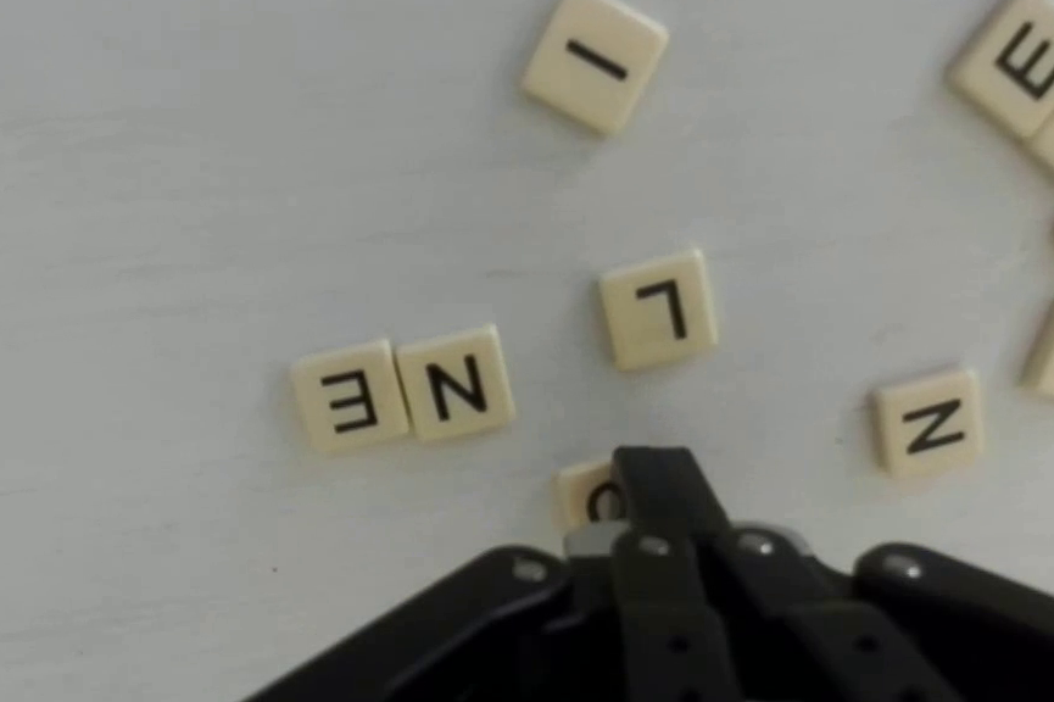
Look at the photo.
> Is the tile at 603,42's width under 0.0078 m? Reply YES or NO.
NO
